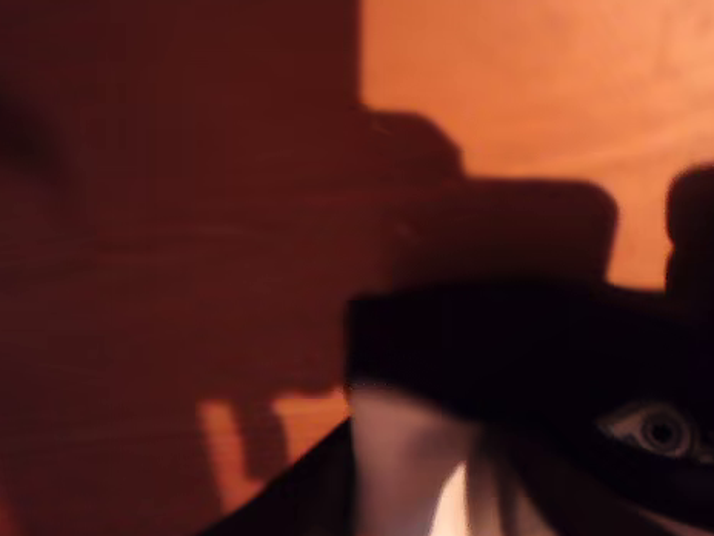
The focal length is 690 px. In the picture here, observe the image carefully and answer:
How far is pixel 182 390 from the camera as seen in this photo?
0.180 m

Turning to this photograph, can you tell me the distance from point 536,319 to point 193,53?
0.080 m

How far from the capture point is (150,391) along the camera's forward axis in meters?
0.184

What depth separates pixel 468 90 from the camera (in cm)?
11.7

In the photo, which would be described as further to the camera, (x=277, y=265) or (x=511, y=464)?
(x=277, y=265)

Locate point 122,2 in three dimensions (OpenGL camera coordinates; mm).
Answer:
(-41, 47, -128)

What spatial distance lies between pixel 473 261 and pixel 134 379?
3.83 inches

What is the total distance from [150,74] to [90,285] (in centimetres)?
5.8

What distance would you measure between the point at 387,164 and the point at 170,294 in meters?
0.064

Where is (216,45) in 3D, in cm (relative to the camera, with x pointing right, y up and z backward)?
(-2.5, 3.9, -12.7)

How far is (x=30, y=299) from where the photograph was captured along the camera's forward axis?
6.99 inches

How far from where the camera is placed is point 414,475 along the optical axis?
11.7 centimetres

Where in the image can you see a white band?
(423,507)

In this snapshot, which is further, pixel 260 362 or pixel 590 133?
pixel 260 362

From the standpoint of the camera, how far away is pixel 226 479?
0.195 meters

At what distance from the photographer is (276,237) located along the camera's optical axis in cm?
14.6

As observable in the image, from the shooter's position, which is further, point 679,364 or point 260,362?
point 260,362

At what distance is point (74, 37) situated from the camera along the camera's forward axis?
0.135 meters
